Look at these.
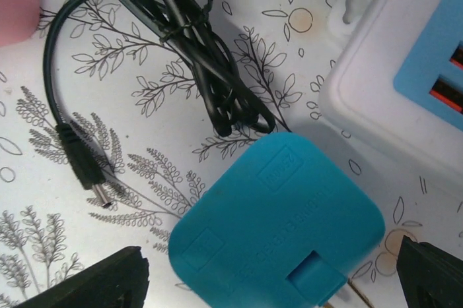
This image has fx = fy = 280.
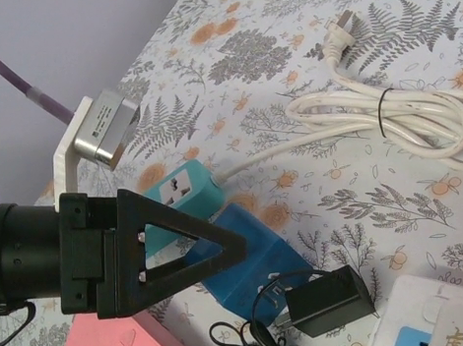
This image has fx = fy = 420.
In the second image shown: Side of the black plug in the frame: right.
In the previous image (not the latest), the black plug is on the left.
